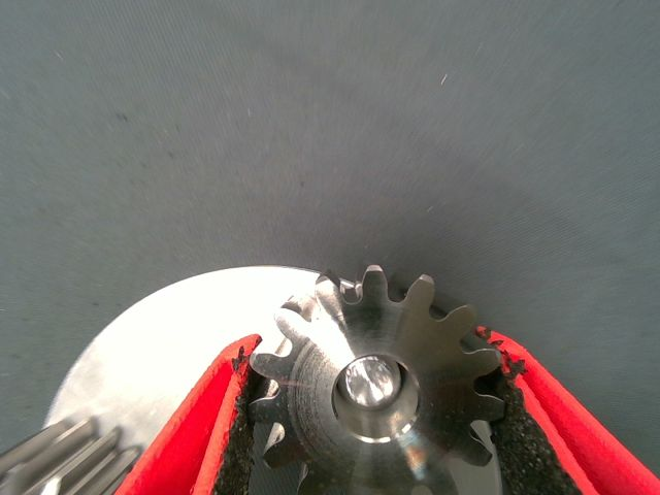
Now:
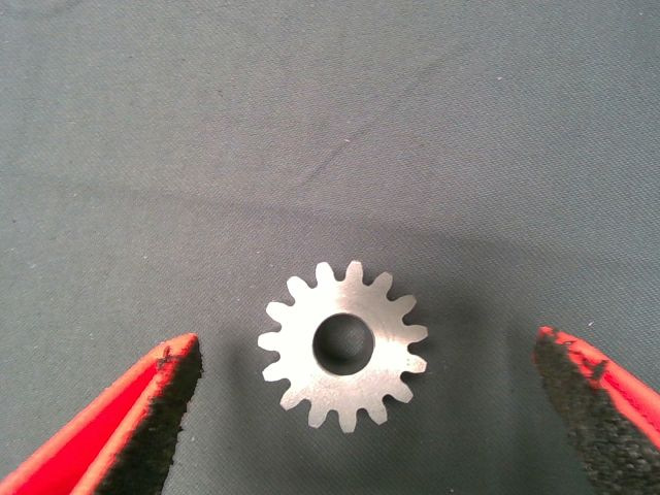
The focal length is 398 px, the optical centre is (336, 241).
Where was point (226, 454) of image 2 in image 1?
out of view
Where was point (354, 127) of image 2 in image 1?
out of view
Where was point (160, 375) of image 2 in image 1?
on the gripper
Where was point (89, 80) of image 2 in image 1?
out of view
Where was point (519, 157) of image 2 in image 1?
out of view
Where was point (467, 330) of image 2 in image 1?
out of view
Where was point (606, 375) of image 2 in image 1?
on the gripper
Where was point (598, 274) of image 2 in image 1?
out of view
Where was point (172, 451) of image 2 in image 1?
on the gripper
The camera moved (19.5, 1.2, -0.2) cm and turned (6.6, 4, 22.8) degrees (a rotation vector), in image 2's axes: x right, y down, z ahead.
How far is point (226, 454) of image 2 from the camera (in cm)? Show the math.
In image 1: out of view, so can't triangulate
Depth by eye: about 11.9 cm
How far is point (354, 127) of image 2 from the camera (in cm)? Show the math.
In image 1: out of view, so can't triangulate
Depth by eye: about 12.8 cm
